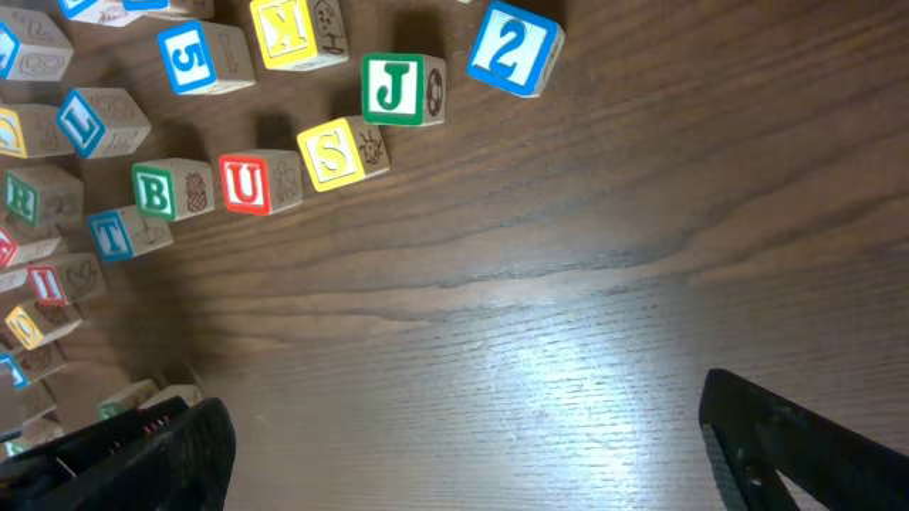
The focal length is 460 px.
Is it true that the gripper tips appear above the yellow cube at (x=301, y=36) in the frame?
no

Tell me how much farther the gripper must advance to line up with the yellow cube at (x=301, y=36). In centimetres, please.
15.7

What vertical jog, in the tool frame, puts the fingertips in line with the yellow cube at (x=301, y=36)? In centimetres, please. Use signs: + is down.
-7.5

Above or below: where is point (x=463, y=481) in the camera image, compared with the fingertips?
below

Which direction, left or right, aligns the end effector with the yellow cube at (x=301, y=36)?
left

